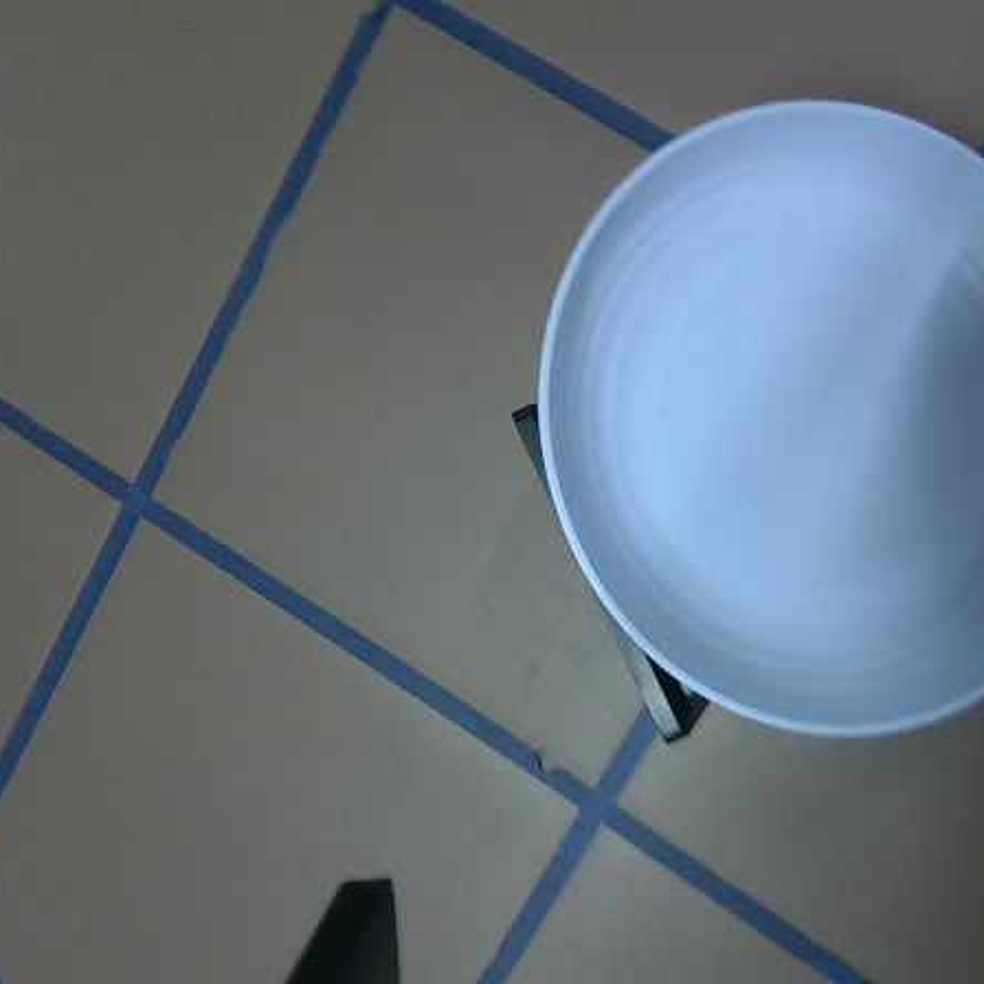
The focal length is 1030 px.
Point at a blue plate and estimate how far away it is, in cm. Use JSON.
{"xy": [826, 418], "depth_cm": 36.4}
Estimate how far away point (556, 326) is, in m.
0.328
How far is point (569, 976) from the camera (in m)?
0.436
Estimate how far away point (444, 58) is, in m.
0.399
